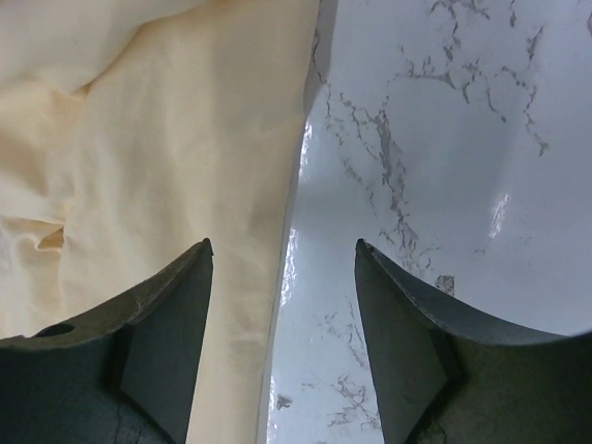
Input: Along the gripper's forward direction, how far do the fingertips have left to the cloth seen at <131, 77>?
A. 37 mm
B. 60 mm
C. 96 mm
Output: B
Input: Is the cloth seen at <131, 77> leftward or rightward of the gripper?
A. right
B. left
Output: B
